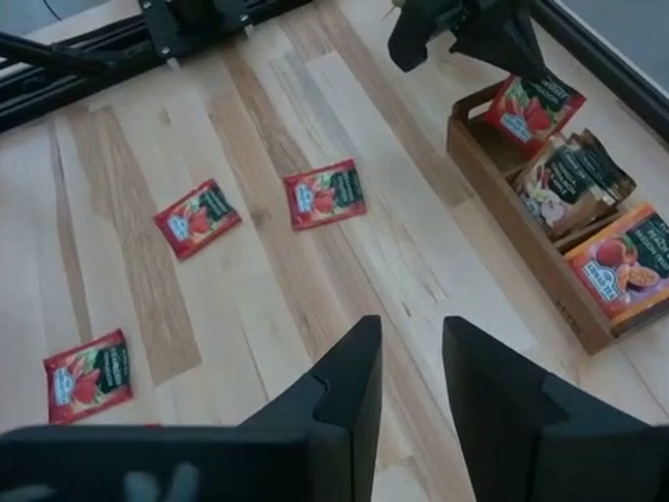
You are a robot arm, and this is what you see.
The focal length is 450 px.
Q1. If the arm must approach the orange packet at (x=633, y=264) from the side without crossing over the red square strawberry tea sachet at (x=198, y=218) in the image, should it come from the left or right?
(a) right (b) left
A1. (a) right

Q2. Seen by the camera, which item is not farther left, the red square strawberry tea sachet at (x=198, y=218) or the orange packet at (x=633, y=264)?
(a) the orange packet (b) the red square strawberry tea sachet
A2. (a) the orange packet

